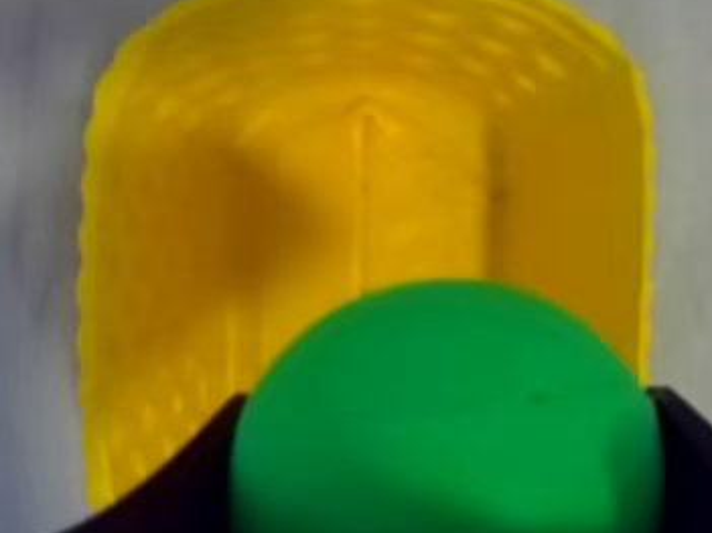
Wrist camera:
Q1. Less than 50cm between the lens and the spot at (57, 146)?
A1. yep

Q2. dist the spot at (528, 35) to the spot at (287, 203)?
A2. around 13.7cm

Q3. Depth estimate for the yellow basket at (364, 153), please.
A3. around 35.5cm

